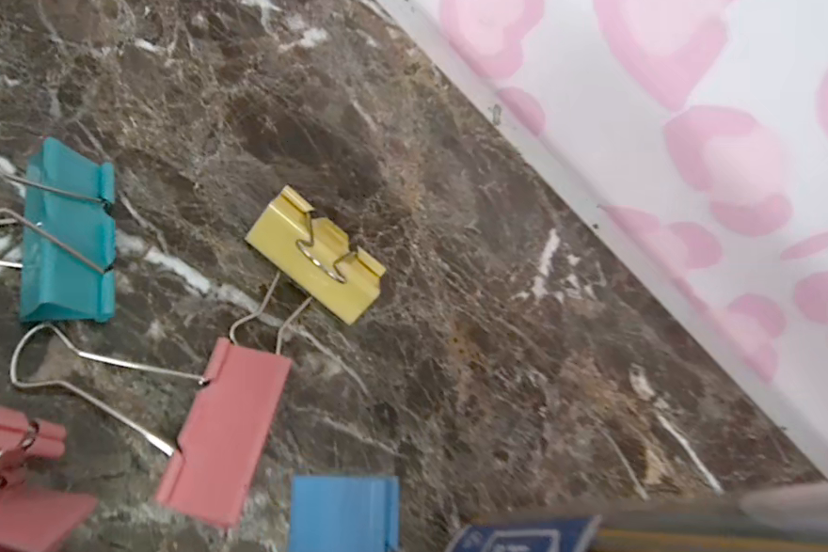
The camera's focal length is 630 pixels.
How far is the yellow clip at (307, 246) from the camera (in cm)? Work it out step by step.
Real size ≈ 5.0 cm
Endpoints: (264, 211), (373, 301)
Size in the image = sqrt((373 - 264)^2 + (301 - 211)^2) = 141 px
Depth = focal length * real size / size in the image = 630 * 5.0 / 141 = 22.3 cm
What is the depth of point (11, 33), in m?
0.227
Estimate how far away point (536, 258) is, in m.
0.303
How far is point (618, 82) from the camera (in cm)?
32.0
